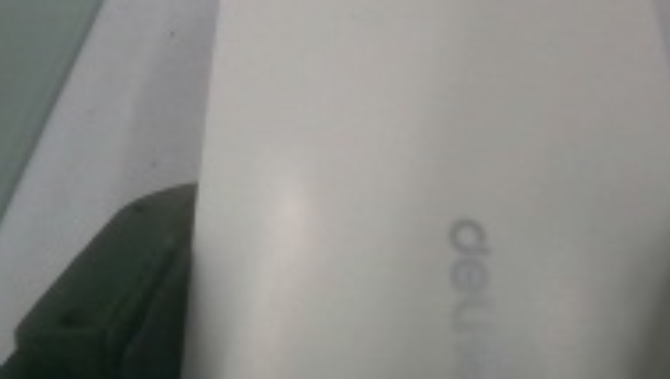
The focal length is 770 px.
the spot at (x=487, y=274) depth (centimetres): 7.8
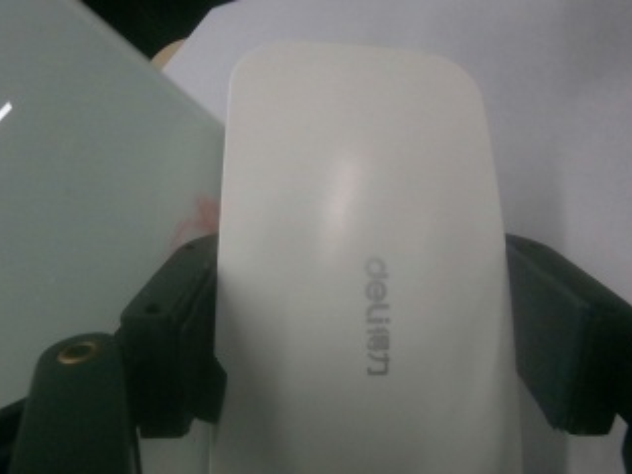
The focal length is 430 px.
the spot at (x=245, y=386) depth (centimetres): 7.3
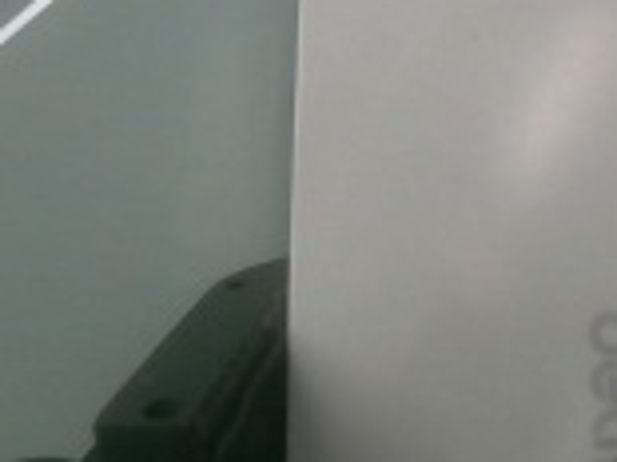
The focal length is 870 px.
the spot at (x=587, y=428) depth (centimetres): 7.2
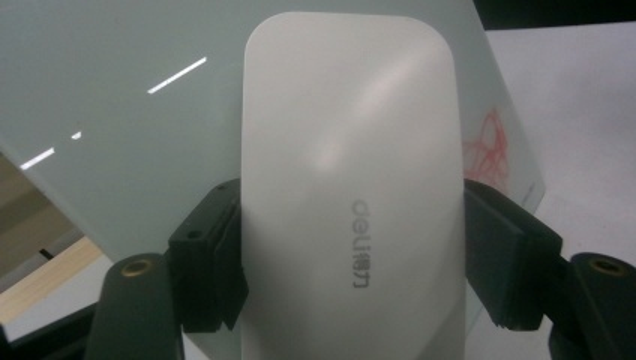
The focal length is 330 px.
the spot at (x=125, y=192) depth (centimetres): 9.9
